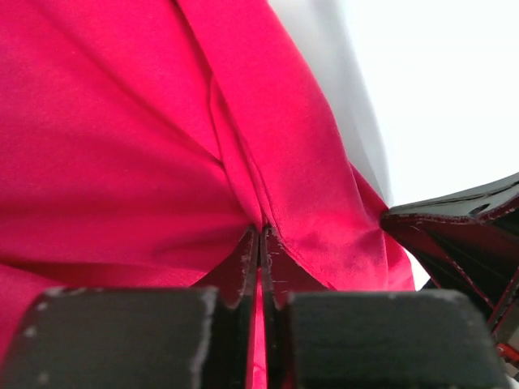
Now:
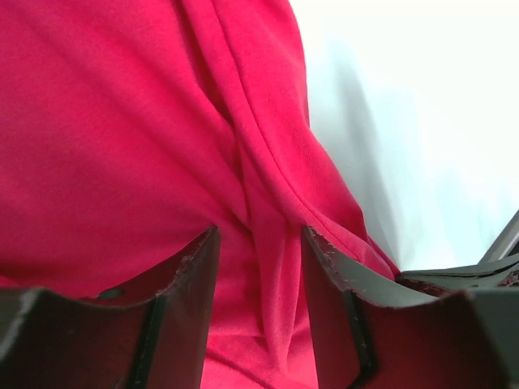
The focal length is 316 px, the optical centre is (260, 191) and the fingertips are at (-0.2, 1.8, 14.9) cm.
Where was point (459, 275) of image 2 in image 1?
[462, 198]
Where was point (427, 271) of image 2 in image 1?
[421, 201]
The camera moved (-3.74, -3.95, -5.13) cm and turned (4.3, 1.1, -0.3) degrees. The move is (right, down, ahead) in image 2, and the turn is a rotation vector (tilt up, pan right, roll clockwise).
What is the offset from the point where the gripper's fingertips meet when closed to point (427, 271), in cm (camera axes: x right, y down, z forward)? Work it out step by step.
Match in image 1: (421, 201)
Lens distortion: small
With the camera's turn undone = (421, 201) rotated by (-4.3, -1.1, 0.3) degrees = (414, 225)
Shift in y = 225 − 271 = -46 px
Pixels from centre = 225 − 191 = 34 px
Depth = (focal length × move down − pixels from centre × move ahead) / shift = (316 × (-3.95) − 34 × (-5.13)) / (-46) = (-1248.2 − (-174.42)) / (-46) = -1073.78 / (-46) = 23.3 cm
Right of the camera ≈ 12.5 cm
Down from the camera ≈ 6.0 cm
Offset = (right, down, depth) − fingertips = (12.5, 6.0, 23.3) − (-0.2, 1.8, 14.9) = (12.7, 4.2, 8.4) cm
Between the fingers? no
